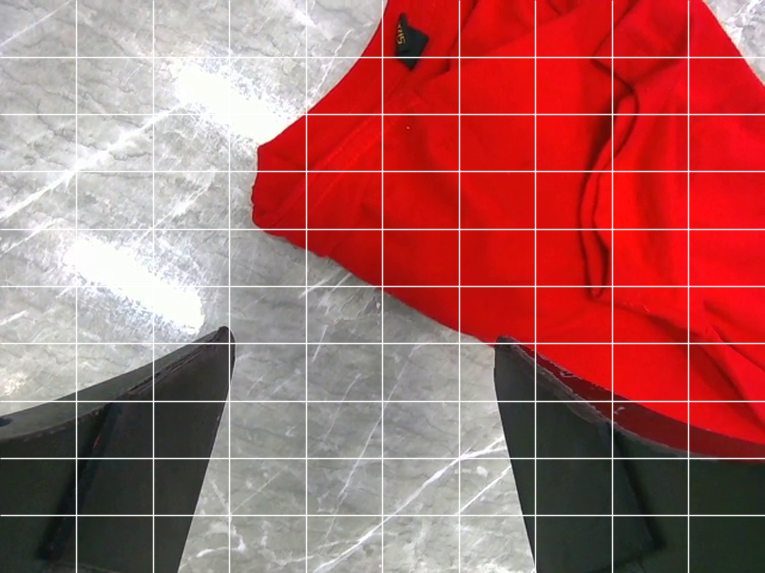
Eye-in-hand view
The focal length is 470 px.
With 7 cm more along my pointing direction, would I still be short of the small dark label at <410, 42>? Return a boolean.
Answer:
True
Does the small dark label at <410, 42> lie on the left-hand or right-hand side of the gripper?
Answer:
Right.
